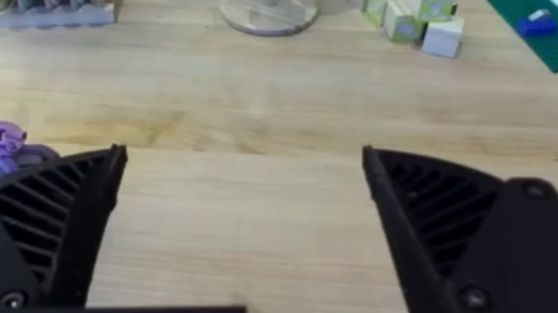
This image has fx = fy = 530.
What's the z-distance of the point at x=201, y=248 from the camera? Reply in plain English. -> The range from the camera to the point at x=201, y=248 is 34.3 cm.
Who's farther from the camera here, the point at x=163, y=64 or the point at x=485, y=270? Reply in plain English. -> For the point at x=163, y=64 versus the point at x=485, y=270, the deeper object is the point at x=163, y=64.
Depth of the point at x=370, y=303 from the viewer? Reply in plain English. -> Measured from the camera, the point at x=370, y=303 is 32.5 cm away.
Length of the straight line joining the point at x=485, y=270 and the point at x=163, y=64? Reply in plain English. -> A straight line from the point at x=485, y=270 to the point at x=163, y=64 would be 40.5 cm long.
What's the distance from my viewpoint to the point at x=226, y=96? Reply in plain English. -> From the lens, the point at x=226, y=96 is about 45.2 cm away.
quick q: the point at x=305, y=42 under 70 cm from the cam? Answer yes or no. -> yes
